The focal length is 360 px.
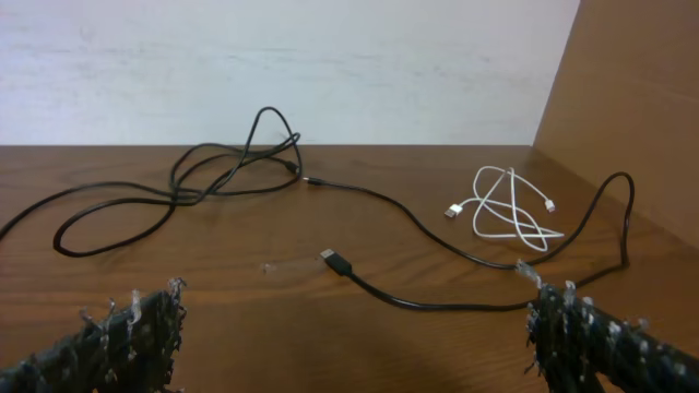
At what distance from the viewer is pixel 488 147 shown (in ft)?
2.276

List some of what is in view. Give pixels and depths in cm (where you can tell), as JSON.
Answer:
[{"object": "wooden side board", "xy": [644, 98], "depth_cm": 50.5}, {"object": "white wall", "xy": [273, 55], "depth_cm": 53.9}, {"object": "bundled white cable", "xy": [508, 213]}]

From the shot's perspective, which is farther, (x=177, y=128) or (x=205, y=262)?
(x=177, y=128)

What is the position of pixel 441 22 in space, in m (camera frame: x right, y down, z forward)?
(0.153, -0.277, 0.565)

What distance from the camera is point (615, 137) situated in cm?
55.1

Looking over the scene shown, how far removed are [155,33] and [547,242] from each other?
592 mm

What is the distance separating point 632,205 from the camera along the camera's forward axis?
52.9 cm

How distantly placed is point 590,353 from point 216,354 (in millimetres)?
261

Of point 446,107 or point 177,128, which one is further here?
point 446,107

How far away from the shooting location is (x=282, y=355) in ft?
0.891

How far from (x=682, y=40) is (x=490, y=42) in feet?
0.800

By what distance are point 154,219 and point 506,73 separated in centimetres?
60.8

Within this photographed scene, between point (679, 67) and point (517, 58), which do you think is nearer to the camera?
point (679, 67)

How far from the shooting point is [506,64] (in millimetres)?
624

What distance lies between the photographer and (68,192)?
0.432 meters

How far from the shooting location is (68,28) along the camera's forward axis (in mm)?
470

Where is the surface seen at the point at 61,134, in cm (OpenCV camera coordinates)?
(-43.5, -9.2, 53.6)

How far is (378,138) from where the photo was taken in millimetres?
648
